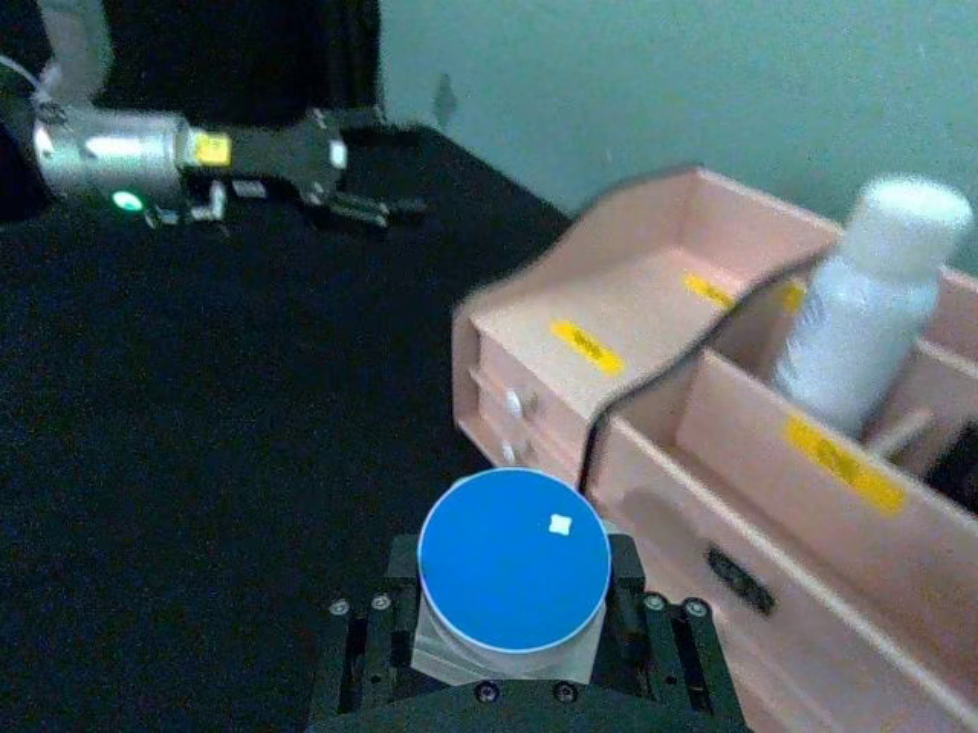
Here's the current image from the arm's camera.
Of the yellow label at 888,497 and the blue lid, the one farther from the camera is the yellow label.
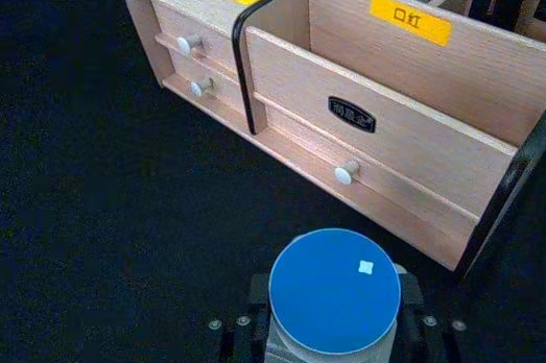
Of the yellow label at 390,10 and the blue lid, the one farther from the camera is the yellow label.
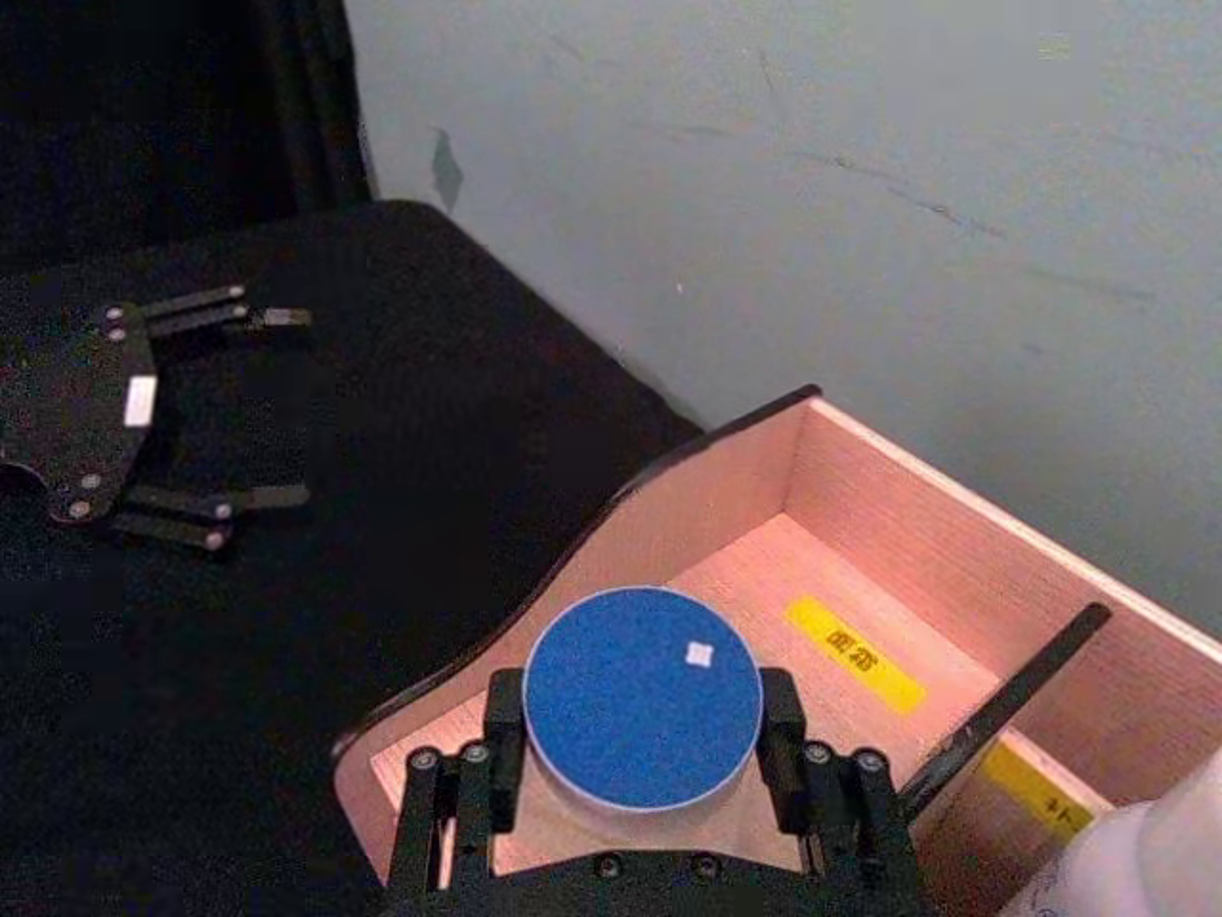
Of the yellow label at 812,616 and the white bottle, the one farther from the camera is the yellow label.
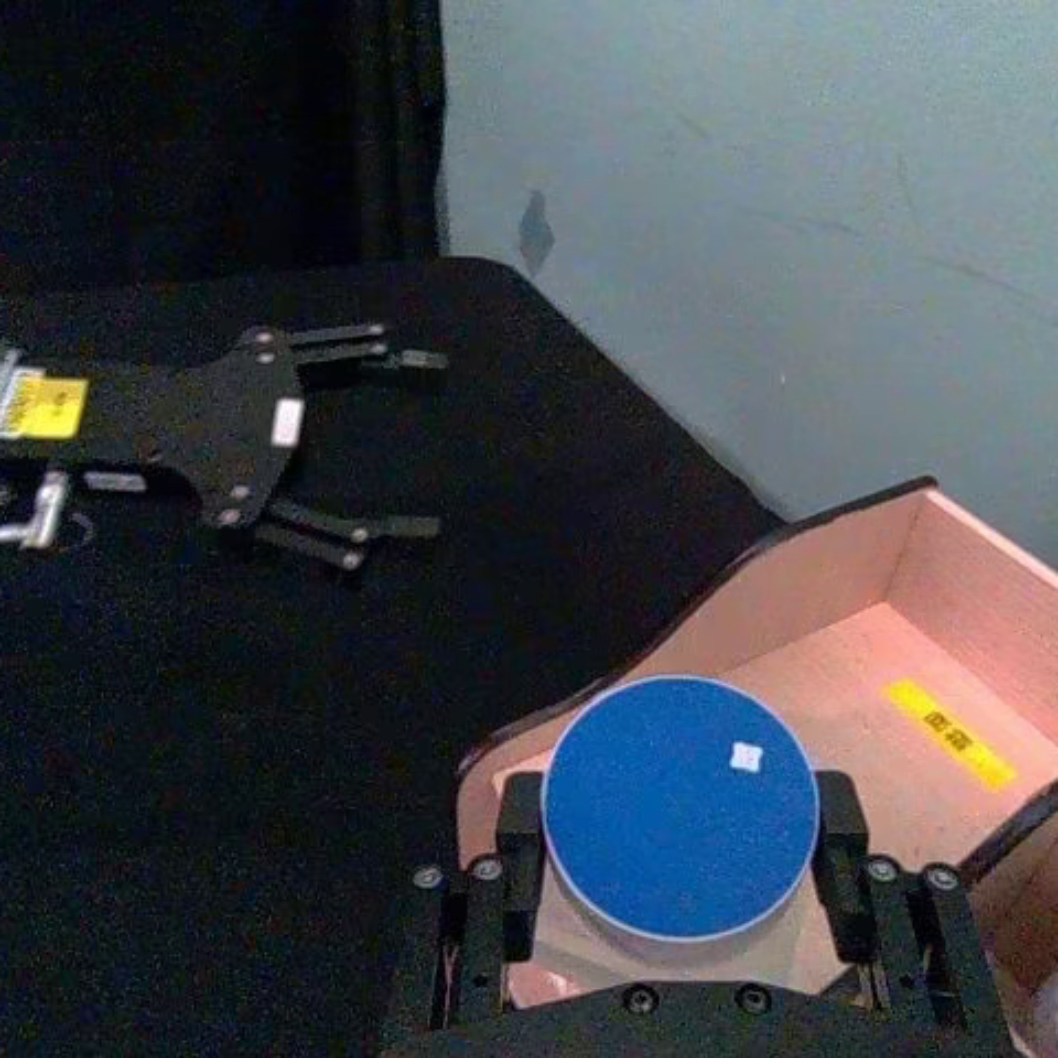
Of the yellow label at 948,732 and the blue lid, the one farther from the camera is the yellow label.
